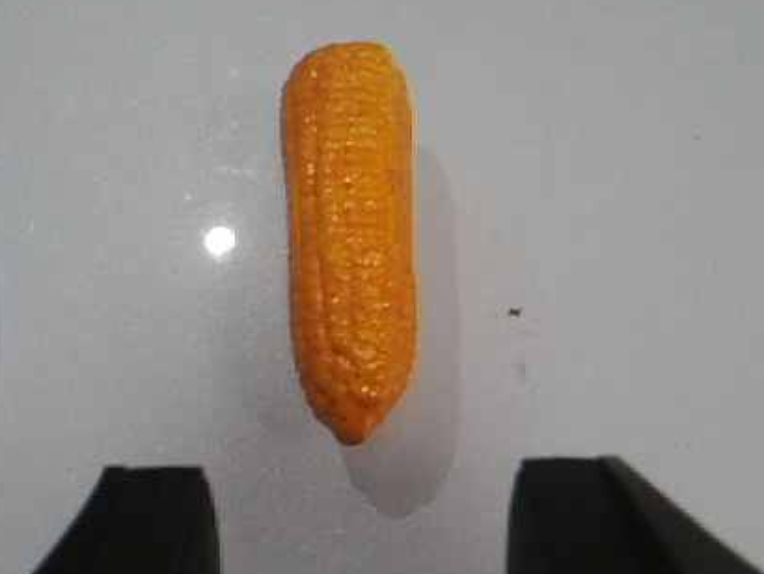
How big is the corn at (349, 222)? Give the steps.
Actual size ≈ 13.2 cm
Opposite edges: (344, 44), (356, 442)
Size in the image = √((356 - 344)² + (442 - 44)²) = 398 px
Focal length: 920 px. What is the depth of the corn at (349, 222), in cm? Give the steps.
Depth = focal length × actual size / size in the image = 920 × 13.2 / 398 = 30.5 cm
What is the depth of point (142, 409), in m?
0.304
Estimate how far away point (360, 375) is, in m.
0.264
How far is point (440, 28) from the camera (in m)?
0.361
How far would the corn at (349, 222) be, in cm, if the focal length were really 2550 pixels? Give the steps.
Depth = focal length × actual size / size in the image = 2550 × 13.2 / 398 = 84.6 cm
